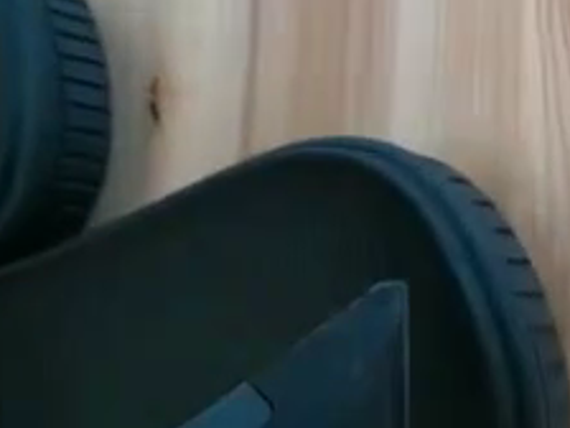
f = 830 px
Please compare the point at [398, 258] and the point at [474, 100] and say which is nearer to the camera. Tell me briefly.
Going with the point at [398, 258].
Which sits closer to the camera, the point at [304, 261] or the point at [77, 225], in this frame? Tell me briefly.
Looks like the point at [304, 261].
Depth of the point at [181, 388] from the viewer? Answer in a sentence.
It's 162 millimeters away.
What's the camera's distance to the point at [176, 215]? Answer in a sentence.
The depth is 162 millimeters.
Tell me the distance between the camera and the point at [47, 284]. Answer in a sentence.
Its depth is about 177 millimeters.
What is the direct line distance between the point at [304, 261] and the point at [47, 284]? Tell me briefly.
Just about 58 millimeters.
